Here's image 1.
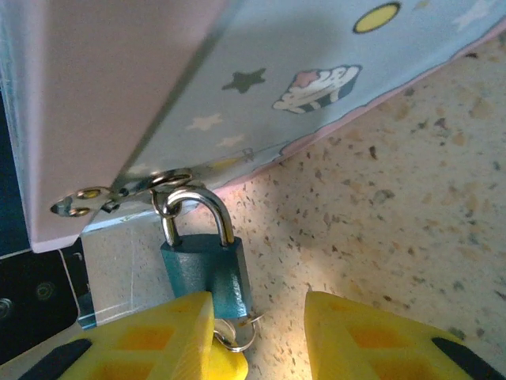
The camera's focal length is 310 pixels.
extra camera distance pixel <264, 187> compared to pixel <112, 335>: 0.055m
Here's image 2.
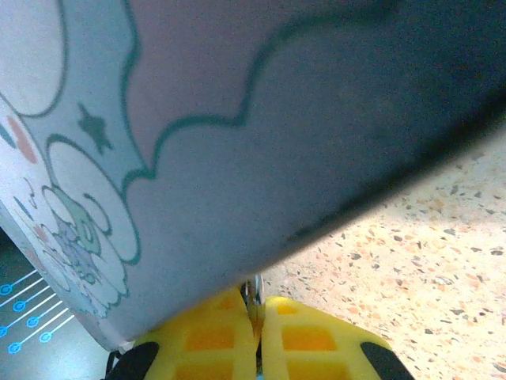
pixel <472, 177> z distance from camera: 0.082m
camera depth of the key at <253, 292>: 0.082m
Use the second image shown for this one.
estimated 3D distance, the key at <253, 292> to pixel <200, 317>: 0.015m
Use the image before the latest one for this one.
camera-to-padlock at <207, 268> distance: 0.091m
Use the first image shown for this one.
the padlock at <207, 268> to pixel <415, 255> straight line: 0.057m
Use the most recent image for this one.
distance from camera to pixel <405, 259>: 0.108m
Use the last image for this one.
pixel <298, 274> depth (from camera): 0.150m
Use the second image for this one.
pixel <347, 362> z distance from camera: 0.056m
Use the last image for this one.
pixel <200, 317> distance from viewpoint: 0.073m
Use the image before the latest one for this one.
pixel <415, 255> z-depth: 0.078m
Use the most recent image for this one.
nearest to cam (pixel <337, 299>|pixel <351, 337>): Pixel <351, 337>
